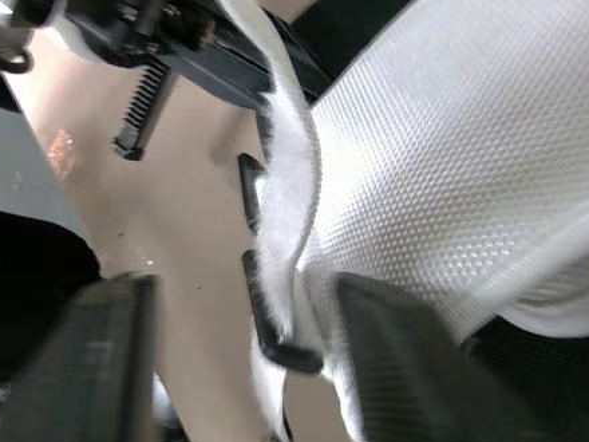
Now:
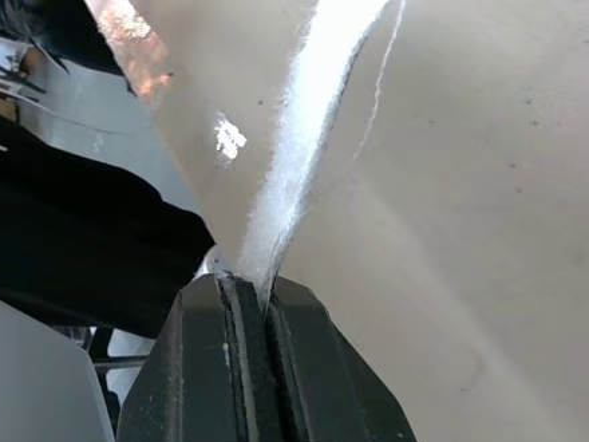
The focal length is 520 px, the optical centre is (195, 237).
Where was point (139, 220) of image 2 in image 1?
[70, 279]
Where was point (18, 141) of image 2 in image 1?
out of view
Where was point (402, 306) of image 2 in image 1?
out of view
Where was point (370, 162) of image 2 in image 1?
hidden
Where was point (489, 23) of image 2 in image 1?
hidden
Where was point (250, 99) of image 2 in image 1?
[183, 280]
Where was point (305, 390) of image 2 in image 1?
on the gripper
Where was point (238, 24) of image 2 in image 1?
[172, 210]
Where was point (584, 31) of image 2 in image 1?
hidden
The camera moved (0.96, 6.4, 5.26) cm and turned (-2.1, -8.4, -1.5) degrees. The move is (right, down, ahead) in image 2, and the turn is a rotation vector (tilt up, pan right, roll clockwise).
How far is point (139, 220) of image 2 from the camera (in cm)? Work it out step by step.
Same point in image 1: (70, 279)
Lens distortion: small
Without the rotation = (70, 279) rotated by (2.1, 8.4, 1.5) degrees = (148, 257)
Disparity in y = 257 - 220 = 37 px
Pixels from centre = 257 - 237 = 20 px
Depth = (focal length * move down - pixels from centre * move ahead) / disparity = (520 * 6.4 - 20 * 5.26) / 37 = (3328 - 105.2) / 37 = 3222.8 / 37 = 87.1 cm
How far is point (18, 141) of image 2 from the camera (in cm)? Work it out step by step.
Same point in image 1: out of view, so can't triangulate
Depth ≈ 80.2 cm
